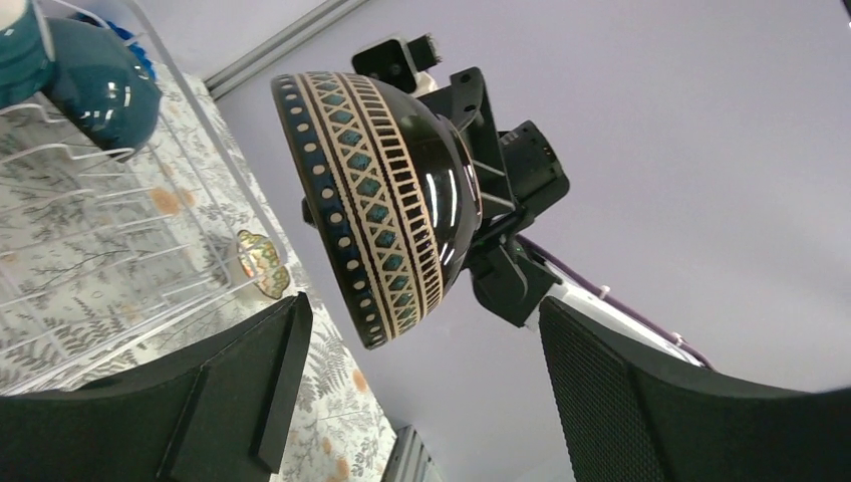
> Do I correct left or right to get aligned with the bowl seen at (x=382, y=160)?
left
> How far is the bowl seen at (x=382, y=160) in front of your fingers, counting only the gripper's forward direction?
0.021m
